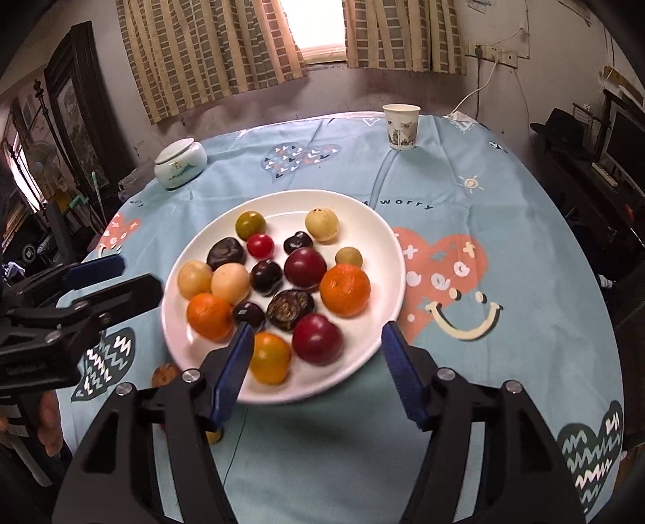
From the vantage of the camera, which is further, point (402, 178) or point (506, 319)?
point (402, 178)

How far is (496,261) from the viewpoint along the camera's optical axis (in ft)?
0.743

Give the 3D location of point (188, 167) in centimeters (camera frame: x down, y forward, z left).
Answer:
(-21.9, 47.5, 29.6)

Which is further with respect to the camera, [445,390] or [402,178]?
[402,178]

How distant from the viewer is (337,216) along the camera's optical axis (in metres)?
0.293

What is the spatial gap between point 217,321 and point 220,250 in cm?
9.9

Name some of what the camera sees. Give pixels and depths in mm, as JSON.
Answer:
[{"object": "lidded white jar", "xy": [180, 163], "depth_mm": 459}, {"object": "dark plum", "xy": [249, 315], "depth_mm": 208}, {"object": "paper cup", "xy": [400, 126], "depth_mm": 387}, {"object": "red plum", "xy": [317, 339], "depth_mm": 176}, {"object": "white plate", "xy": [387, 250], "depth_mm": 237}]

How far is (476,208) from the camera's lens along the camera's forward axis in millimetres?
278

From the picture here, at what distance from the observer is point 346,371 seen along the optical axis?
0.162m

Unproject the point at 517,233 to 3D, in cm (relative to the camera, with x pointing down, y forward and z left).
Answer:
(-3.8, 23.4, -24.7)

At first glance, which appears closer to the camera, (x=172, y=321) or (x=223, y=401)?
(x=223, y=401)

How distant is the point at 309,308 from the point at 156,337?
7.71 inches

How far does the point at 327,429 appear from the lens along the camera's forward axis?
0.539ft

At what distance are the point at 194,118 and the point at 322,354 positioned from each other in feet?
4.563

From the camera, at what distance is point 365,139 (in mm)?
463

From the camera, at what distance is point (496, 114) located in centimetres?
76.0

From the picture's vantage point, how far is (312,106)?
0.969m

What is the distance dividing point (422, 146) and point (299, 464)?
524 mm
